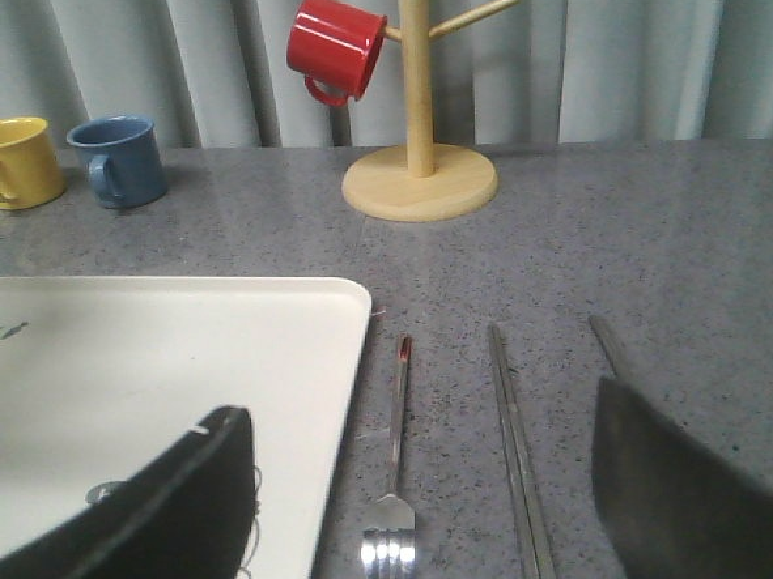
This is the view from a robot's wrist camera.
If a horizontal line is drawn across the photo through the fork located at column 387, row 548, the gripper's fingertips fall above it.
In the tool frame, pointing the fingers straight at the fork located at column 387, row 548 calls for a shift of 2cm left and 15cm down.
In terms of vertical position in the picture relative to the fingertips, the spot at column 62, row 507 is further down.
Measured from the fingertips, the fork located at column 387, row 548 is 21cm away.
